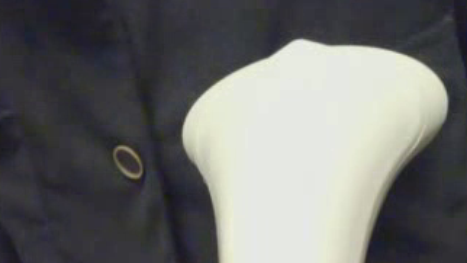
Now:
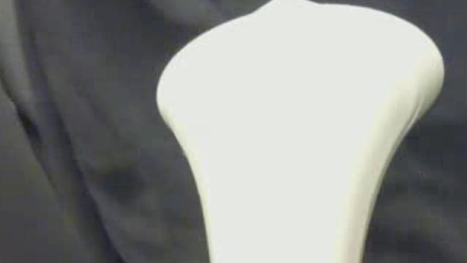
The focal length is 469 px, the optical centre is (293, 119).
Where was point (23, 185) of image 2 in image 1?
out of view
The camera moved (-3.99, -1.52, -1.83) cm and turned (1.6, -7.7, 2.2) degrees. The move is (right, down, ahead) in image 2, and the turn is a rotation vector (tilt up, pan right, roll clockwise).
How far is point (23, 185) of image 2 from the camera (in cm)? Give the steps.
Match in image 1: out of view, so can't triangulate
Depth by eye ≈ 75.8 cm
